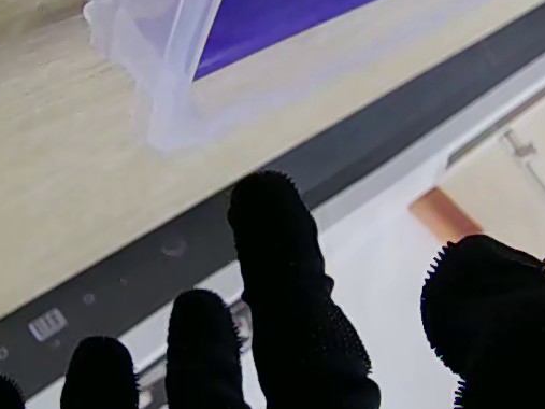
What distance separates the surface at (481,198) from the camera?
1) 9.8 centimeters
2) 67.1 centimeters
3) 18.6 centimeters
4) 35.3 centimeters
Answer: 2)
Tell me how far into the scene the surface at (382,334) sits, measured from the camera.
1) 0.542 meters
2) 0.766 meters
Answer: 1)
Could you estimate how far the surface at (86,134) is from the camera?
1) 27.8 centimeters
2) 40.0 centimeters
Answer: 1)
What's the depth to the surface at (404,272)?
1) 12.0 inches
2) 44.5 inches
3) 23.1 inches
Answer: 3)
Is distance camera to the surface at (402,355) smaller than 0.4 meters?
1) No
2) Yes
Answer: 1)
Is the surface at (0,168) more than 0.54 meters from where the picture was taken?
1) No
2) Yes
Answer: 1)
